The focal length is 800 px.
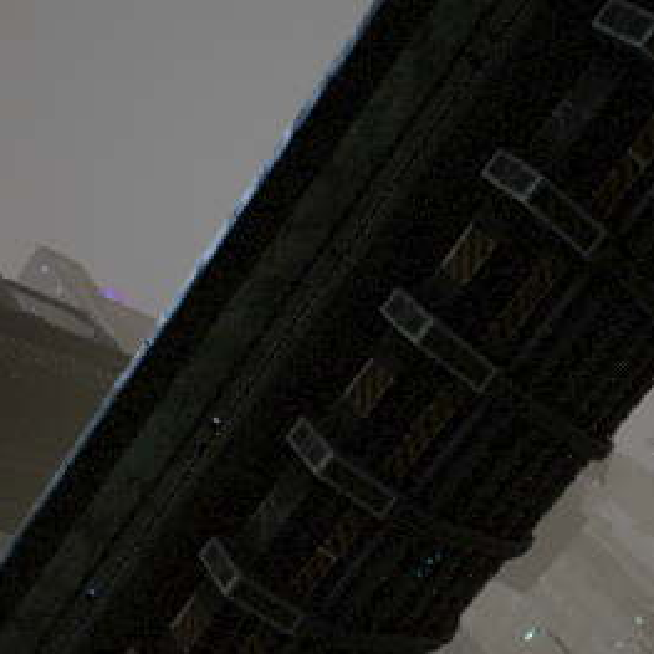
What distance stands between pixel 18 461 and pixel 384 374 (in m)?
16.2

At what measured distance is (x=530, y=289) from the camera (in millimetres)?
6212

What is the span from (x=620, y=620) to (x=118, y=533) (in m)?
73.4

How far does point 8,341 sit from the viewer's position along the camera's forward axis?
19385mm

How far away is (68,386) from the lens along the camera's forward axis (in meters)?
20.2

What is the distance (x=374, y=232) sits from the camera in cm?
681

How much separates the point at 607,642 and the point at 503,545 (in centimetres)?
7275

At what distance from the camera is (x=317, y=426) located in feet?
22.2

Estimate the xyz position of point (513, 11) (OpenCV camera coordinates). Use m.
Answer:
(1.54, -2.45, 6.74)

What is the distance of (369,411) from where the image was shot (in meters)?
6.50

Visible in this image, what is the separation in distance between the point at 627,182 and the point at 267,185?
2.78 metres

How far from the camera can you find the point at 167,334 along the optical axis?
693 cm

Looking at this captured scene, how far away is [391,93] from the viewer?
682 cm

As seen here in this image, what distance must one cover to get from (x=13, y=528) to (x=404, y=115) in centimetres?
1805

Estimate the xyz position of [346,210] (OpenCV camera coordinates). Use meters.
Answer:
(0.23, -0.95, 7.19)

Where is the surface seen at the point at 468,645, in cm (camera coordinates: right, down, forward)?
(780, 1762, 4127)

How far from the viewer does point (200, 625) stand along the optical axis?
6.92m
